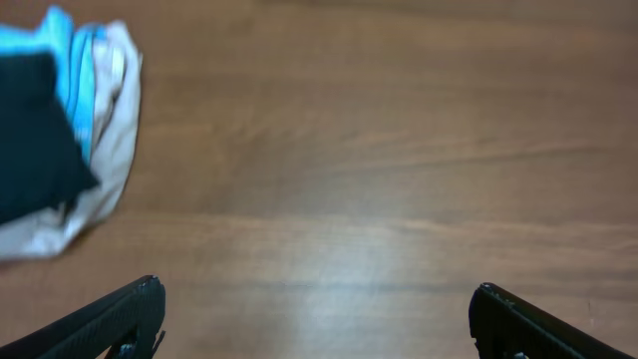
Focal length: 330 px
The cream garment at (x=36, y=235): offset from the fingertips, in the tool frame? Left by 25.8 cm / down by 10.2 cm / forward by 16.8 cm
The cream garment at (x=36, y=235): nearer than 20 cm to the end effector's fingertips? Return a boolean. False
